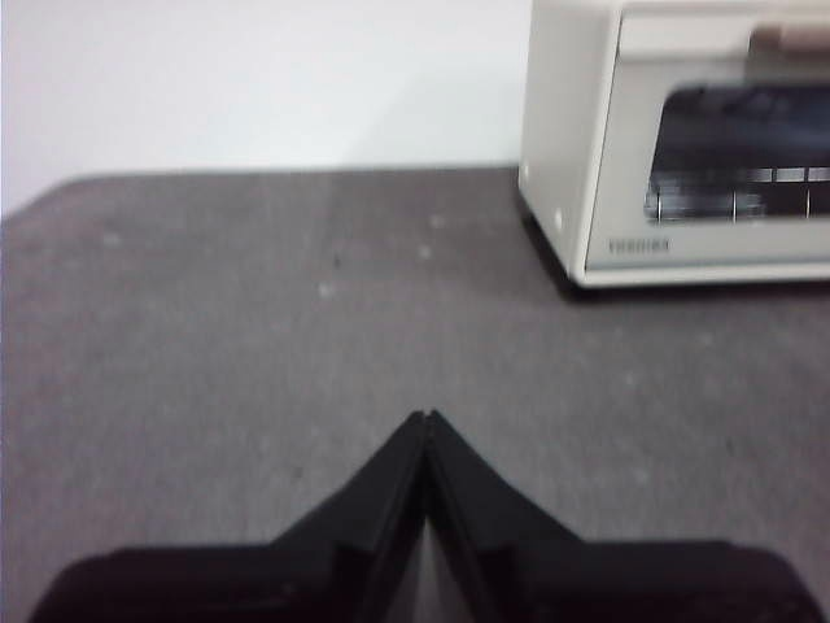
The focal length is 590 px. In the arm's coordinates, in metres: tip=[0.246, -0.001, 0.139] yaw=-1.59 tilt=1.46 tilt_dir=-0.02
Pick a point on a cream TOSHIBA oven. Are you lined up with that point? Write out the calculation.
Cream TOSHIBA oven: pixel (676, 168)
Going straight down, the gripper lands: below the picture
Error right in the picture ≈ 0.155 m
Error up in the picture ≈ 0.267 m
Picture right, in the arm's axes = (cos(yaw), sin(yaw)) = (cos(-1.59), sin(-1.59)) = (-0.019, -1.000)
Picture up, in the arm's axes = (-sin(yaw), cos(yaw)) = (1.000, -0.019)
Move = error right · picture right + error up · picture up = 0.155 · (-0.019, -1.000) + 0.267 · (1.000, -0.019) = (0.264, -0.160) m
Target = tip + move = (0.246, -0.001) + (0.264, -0.160) = (0.510, -0.161) m
Distance to move = √(0.264² + (-0.160)²) = 0.309 m
Lined up (within 0.02 m)? 0.309 ≥ 0.02, so no
